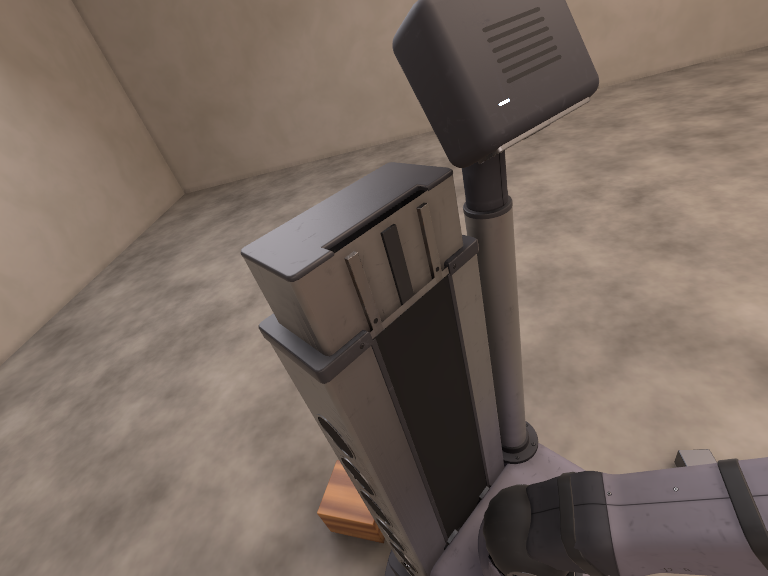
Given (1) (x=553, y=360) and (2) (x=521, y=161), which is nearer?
(1) (x=553, y=360)

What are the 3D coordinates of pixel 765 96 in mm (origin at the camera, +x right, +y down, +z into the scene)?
(2241, -1125, 2282)

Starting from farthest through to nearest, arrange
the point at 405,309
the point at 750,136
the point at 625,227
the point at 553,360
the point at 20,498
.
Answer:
the point at 750,136 → the point at 625,227 → the point at 20,498 → the point at 553,360 → the point at 405,309

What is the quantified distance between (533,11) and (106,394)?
191.2cm

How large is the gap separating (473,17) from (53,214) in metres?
3.040

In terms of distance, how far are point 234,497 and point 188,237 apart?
219.8 cm

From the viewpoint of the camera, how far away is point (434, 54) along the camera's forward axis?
0.914 ft

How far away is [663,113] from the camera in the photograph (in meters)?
2.454

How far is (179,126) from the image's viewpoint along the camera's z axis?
3.405m

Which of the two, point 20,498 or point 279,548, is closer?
point 279,548

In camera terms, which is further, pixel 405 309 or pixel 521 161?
pixel 521 161

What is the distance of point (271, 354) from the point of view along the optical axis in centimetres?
153.4

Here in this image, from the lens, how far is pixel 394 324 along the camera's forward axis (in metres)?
0.355

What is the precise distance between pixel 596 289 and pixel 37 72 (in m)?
3.488

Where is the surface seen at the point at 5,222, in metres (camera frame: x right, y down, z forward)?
(-2.096, -0.363, 2.150)

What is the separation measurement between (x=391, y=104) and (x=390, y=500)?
3.348 m

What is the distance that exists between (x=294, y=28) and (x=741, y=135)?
2.951 metres

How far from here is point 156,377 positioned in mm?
1599

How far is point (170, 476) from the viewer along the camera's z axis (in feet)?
3.912

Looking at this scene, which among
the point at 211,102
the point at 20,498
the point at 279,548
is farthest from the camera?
the point at 211,102

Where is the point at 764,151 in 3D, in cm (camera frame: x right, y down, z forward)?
(177.8, -63.8, 181.5)

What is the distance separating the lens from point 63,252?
244.8 cm

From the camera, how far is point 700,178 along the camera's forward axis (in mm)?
1768
